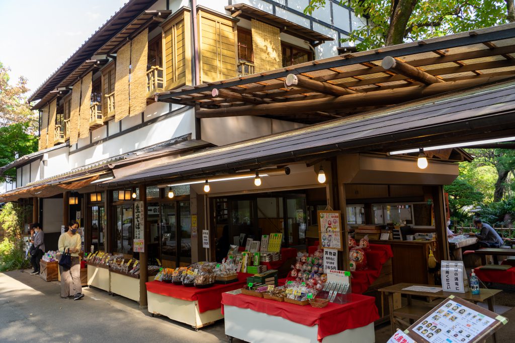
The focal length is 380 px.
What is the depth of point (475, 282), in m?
5.035
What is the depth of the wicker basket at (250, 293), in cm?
589.6
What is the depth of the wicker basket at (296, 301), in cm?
527.3
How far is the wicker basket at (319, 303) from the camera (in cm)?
511.3
